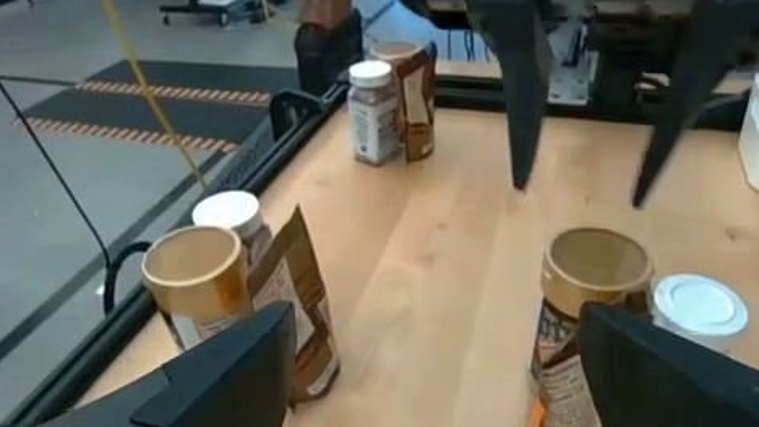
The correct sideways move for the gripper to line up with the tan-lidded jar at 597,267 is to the right.
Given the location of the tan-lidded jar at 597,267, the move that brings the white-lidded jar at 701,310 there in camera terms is 40 millimetres to the left, 20 millimetres up and 31 millimetres forward.
